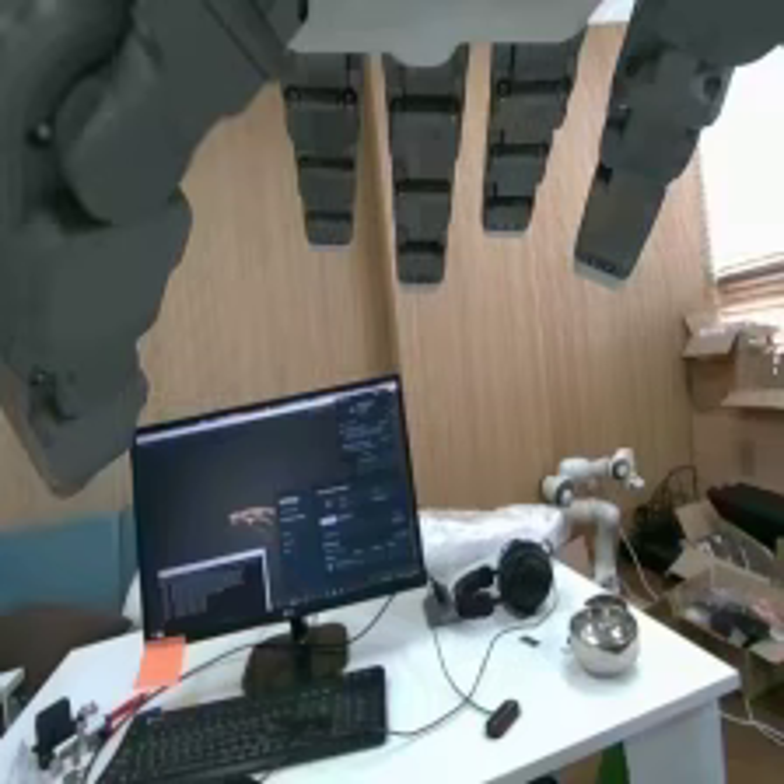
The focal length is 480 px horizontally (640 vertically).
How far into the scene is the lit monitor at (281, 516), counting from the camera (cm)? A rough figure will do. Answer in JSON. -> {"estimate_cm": 93}
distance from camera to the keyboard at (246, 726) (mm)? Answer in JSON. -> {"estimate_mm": 766}
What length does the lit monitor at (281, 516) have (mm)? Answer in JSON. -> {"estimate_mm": 533}
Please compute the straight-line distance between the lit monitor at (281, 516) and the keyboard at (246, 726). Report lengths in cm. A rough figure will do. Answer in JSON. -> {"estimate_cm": 28}
